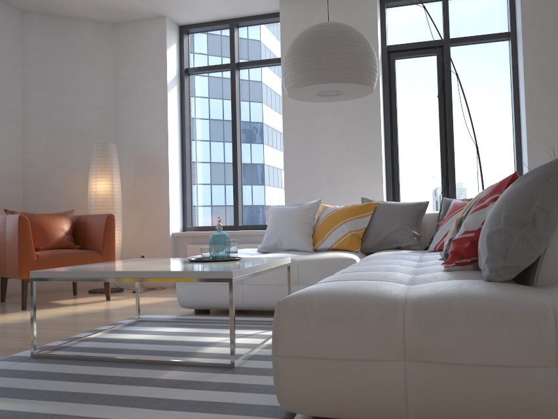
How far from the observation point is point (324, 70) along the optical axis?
11.0 ft

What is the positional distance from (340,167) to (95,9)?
3.11m

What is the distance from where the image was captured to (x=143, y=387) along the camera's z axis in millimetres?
2307

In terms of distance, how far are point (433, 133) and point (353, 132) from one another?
35.1 inches

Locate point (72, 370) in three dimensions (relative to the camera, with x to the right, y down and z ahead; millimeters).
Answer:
(-938, 729, 2616)

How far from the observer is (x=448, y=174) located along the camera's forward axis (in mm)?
5927

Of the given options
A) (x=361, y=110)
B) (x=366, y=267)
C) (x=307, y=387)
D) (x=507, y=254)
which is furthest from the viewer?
(x=361, y=110)

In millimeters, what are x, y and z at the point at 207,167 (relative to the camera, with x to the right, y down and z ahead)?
(-833, -487, 6708)

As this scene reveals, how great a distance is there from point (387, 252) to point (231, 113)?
3.04 meters

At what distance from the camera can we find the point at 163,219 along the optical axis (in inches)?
249

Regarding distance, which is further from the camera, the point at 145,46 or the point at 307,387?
the point at 145,46

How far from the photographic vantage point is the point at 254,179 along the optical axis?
656 centimetres

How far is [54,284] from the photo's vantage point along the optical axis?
6.11 metres

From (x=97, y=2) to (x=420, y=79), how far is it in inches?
136

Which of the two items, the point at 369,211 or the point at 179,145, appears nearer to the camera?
the point at 369,211

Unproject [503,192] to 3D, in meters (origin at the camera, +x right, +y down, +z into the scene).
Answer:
(0.89, -0.07, 2.34)

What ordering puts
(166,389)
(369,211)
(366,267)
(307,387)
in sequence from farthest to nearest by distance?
(369,211) > (366,267) > (166,389) > (307,387)

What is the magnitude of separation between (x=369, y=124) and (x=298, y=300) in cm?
415

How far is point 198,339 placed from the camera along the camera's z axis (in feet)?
10.7

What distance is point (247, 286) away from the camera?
4134 millimetres

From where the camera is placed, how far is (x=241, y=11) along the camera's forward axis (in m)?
6.33

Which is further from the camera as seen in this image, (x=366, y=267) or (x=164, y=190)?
(x=164, y=190)

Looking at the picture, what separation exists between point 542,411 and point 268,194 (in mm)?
4982
